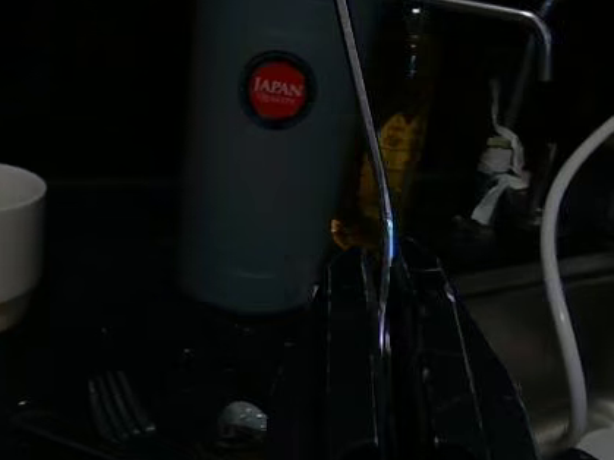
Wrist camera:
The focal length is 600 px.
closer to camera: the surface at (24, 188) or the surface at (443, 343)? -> The surface at (443, 343)
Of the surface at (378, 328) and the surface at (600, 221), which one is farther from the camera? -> The surface at (600, 221)
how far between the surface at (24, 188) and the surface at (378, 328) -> ~335 millimeters
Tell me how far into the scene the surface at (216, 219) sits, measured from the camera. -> ~390 millimeters
